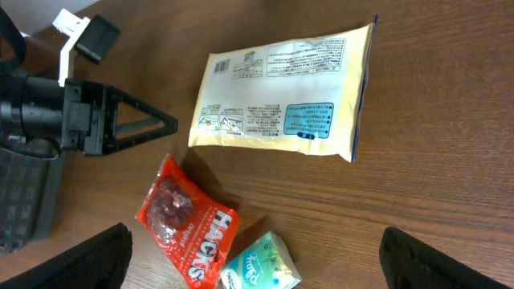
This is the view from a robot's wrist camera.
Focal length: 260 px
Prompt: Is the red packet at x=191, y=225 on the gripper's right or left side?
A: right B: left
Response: B

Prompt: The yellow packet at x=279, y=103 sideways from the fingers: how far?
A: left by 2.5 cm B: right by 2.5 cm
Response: B

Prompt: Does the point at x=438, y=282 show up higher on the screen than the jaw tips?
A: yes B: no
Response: B

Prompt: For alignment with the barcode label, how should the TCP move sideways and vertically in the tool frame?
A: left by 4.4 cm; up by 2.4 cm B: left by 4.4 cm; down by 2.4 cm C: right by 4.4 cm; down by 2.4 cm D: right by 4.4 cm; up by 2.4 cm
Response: A

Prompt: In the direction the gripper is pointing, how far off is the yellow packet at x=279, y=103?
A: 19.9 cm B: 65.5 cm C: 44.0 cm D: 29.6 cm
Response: A

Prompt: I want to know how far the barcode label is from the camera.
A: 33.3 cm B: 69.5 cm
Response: A

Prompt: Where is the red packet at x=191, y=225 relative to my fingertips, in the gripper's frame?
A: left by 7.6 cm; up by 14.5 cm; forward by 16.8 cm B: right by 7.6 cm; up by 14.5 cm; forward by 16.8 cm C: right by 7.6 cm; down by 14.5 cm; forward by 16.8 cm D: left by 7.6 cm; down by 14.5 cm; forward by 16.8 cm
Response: D

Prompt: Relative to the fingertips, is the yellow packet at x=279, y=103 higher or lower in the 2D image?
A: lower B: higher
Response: B

